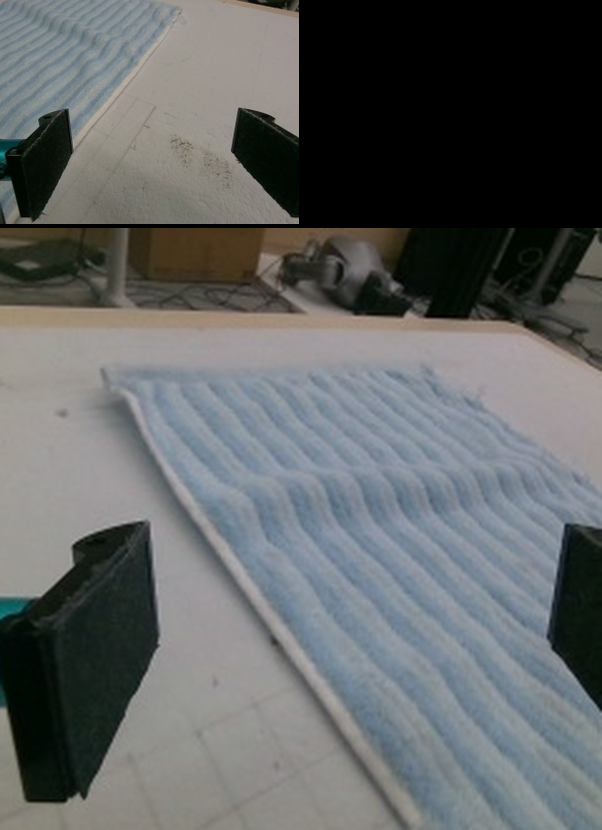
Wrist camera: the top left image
i need the depth for the little frayed at pixel 173,14
a. 59.8 centimetres
b. 30.6 centimetres
=> b
depth of the point at 8,189
a. 5.4 centimetres
b. 11.6 centimetres
=> b
I'd like to know which is nearer the camera: the point at 141,97 or the point at 9,159.
a. the point at 9,159
b. the point at 141,97
=> a
Looking at this photo, what's the depth of the point at 150,20?
a. 59.7 centimetres
b. 29.0 centimetres
=> b
